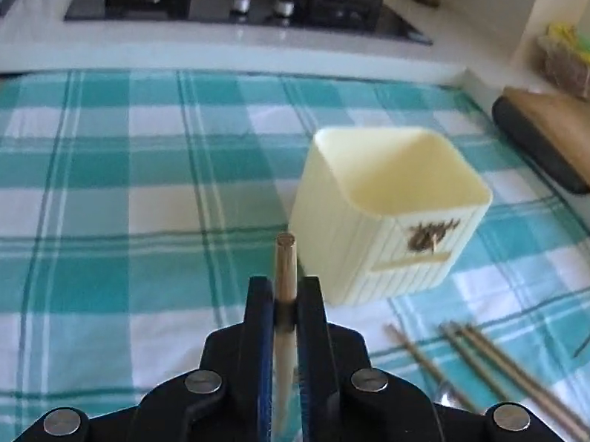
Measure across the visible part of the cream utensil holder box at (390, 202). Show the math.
True size ~ 17.6 cm
Opposite edges: (390, 127), (390, 296)
Size in the image = 296 - 127 = 169 px
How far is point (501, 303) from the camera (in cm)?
47.1
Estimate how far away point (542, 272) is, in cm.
52.3
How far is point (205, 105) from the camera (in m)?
0.67
